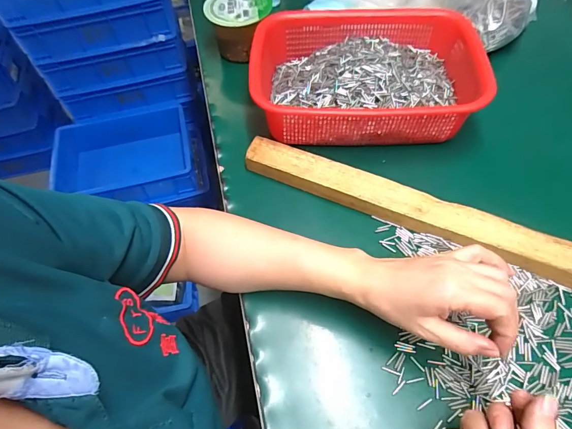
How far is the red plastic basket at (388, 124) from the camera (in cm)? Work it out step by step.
Endpoints: (247, 76), (495, 78)
Physical span ~ 33.4 cm
Span in the image = sqrt((495 - 247)**2 + (78 - 76)**2) = 248 px
Focal length ~ 360 px
Depth = focal length * physical span / span in the image = 360 * 33.4 / 248 = 48.5 cm
